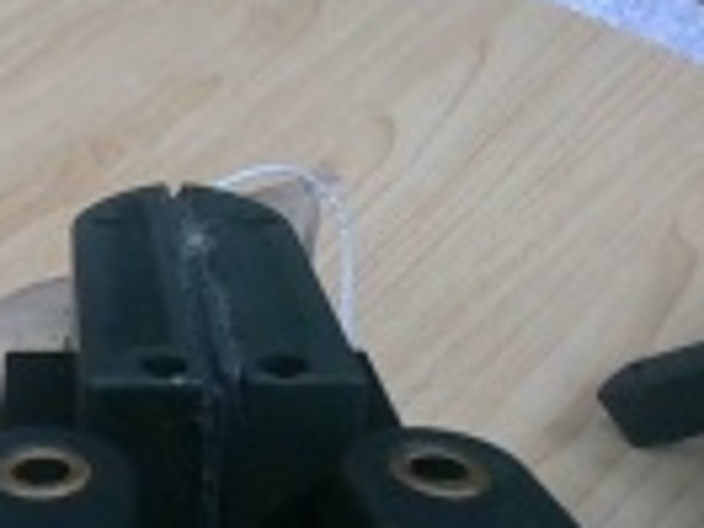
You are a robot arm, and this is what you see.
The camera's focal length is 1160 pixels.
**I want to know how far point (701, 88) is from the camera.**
Maybe 17.9 inches.

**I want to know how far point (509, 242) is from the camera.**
Maybe 15.1 inches.

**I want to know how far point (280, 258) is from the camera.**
Maybe 4.0 inches.

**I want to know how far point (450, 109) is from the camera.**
Maybe 16.9 inches.

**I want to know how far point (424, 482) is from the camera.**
Maybe 3.0 inches.

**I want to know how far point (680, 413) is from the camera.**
Maybe 12.8 inches.

